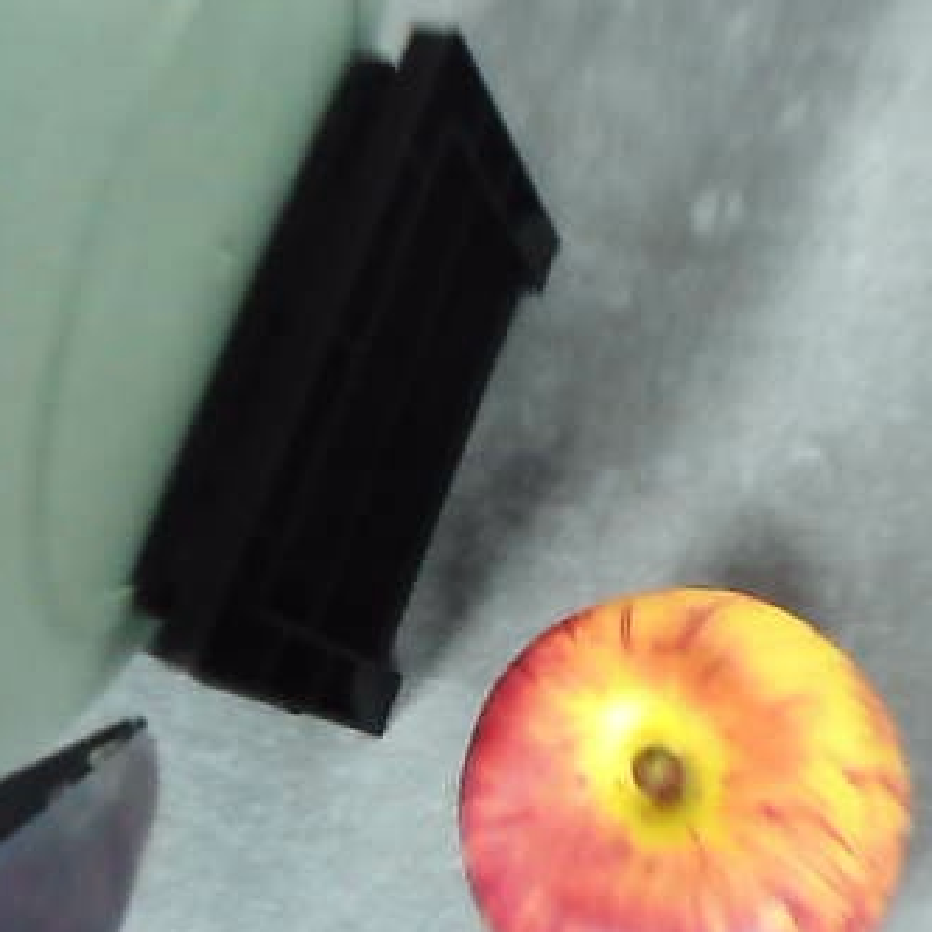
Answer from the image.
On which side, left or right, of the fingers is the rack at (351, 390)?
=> Left.
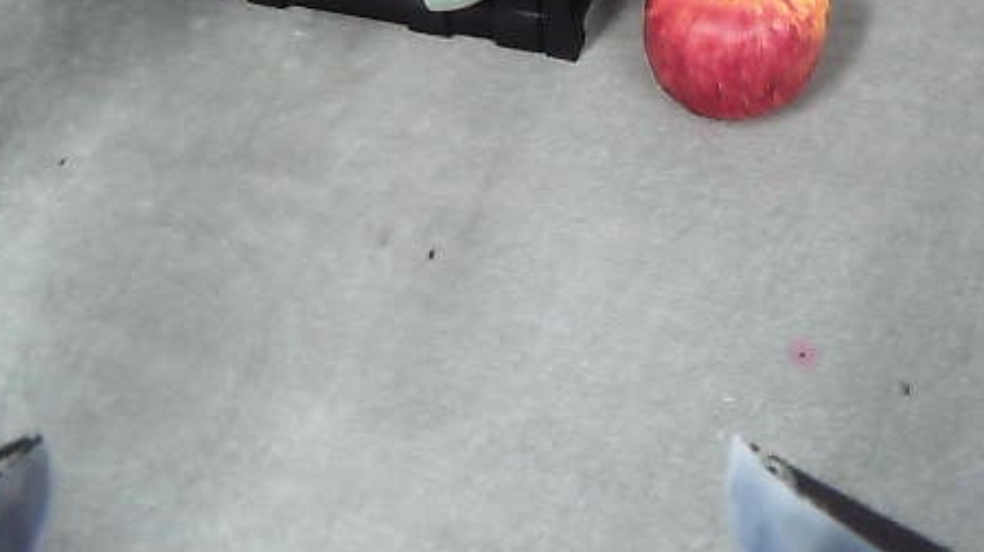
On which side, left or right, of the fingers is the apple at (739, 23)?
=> Right.
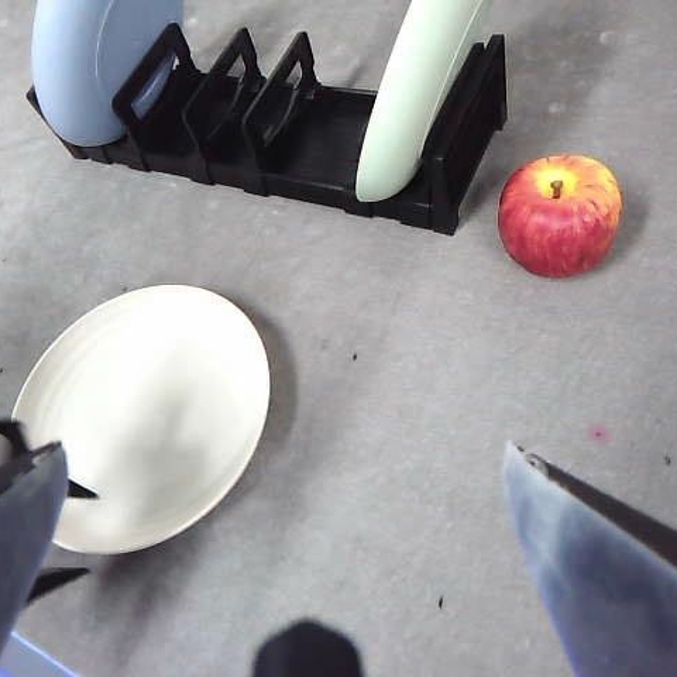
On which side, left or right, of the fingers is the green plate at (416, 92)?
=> Right.
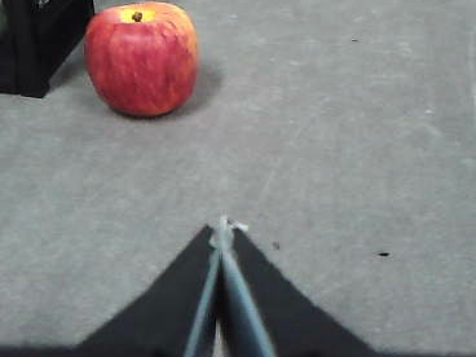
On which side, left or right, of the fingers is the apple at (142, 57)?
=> Left.
